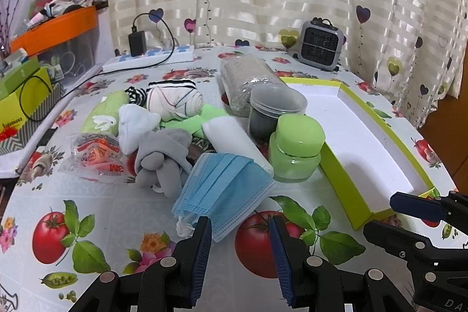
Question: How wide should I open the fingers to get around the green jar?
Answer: The estimated width of the green jar is 5.4 cm.

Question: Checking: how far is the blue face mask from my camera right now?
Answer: The distance from the camera to the blue face mask comes out to 16.7 cm.

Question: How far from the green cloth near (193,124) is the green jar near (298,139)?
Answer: The distance of the green jar near (298,139) from the green cloth near (193,124) is about 13.8 cm.

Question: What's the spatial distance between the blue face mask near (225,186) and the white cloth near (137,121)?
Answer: As the crow flies, the blue face mask near (225,186) to the white cloth near (137,121) is 13.8 cm.

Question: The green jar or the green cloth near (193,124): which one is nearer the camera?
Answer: For the green jar versus the green cloth near (193,124), closer to the camera is the green jar.

